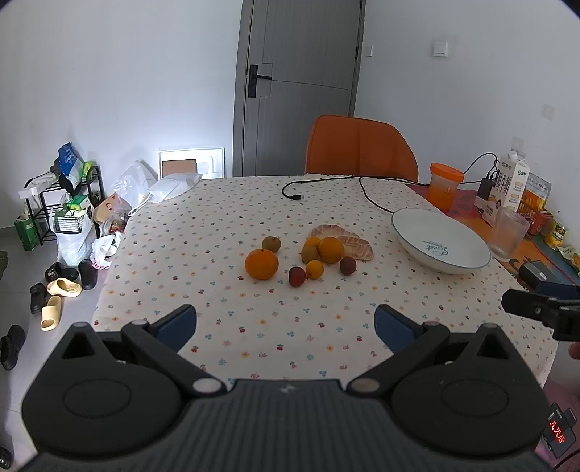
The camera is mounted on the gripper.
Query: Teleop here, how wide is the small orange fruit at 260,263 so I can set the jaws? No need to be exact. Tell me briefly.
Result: 4 cm wide.
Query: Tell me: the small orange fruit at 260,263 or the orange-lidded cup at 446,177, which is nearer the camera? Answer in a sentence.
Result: That would be the small orange fruit.
